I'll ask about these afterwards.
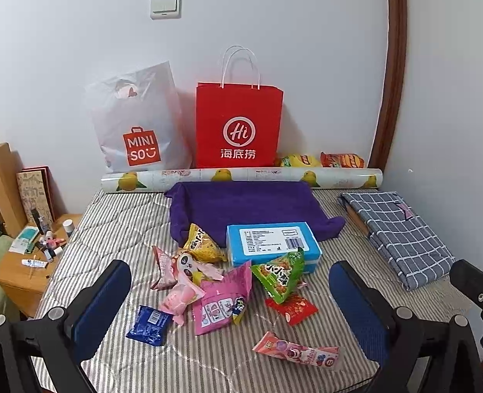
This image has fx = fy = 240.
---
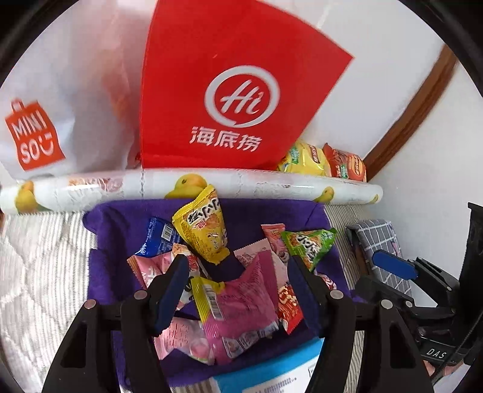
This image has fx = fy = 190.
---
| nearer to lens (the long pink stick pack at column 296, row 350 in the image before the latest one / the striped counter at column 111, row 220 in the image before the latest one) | The long pink stick pack. |
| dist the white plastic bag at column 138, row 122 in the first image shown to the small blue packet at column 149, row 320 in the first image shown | 0.443 metres. |
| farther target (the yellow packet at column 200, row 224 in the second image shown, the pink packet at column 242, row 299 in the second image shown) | The yellow packet. |
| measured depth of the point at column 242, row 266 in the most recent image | 0.240 metres. |
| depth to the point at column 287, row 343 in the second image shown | 0.173 metres. |
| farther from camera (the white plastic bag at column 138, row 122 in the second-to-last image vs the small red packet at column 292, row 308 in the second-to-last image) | The white plastic bag. |
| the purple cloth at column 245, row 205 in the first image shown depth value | 0.588 metres. |
